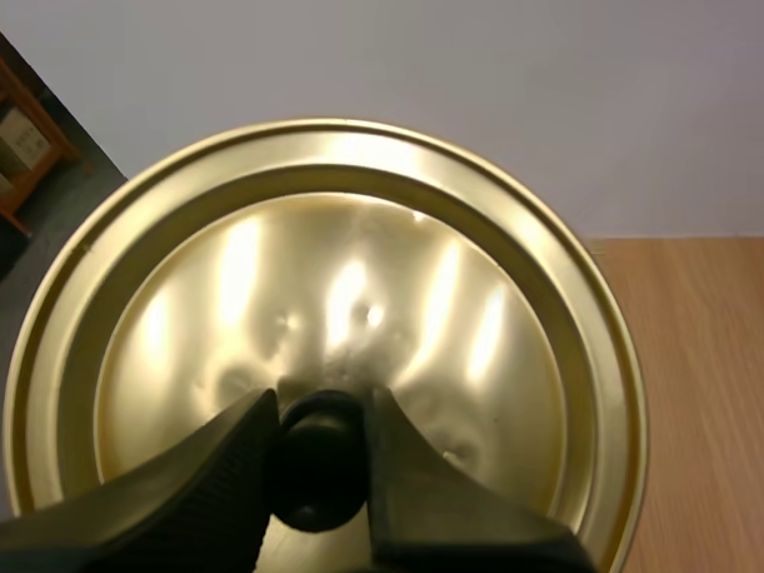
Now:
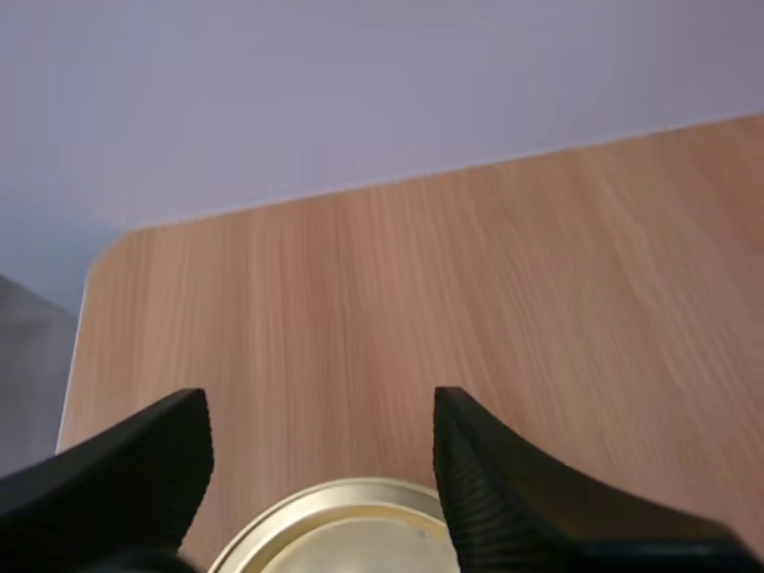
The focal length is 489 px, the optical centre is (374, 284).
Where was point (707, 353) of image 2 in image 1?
[736, 467]
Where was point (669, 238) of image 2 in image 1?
[726, 366]
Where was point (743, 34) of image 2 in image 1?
out of view
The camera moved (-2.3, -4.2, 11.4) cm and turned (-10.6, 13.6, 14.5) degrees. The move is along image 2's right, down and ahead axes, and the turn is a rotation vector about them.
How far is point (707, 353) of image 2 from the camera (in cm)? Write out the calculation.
Match in image 1: (736, 467)
Lens distortion: small
Corrected for the turn = (736, 467) rotated by (10.6, -13.6, -14.5) degrees = (591, 287)
Parallax in x = 591 - 707 = -116 px
Pixels from centre = 591 - 374 = 217 px
Depth = (focal length * move right - pixels from centre * move ahead) / parallax = (489 * (-2.3) - 217 * 11.4) / (-116) = (-1124.7 - 2473.8) / (-116) = -3598.5 / (-116) = 31.0 cm
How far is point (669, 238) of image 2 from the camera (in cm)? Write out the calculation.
Match in image 1: (726, 366)
Lens distortion: small
Corrected for the turn = (726, 366) rotated by (10.6, -13.6, -14.5) degrees = (571, 205)
Parallax in x = 571 - 669 = -98 px
Pixels from centre = 571 - 374 = 197 px
Depth = (focal length * move right - pixels from centre * move ahead) / parallax = (489 * (-2.3) - 197 * 11.4) / (-98) = (-1124.7 - 2245.8) / (-98) = -3370.5 / (-98) = 34.4 cm
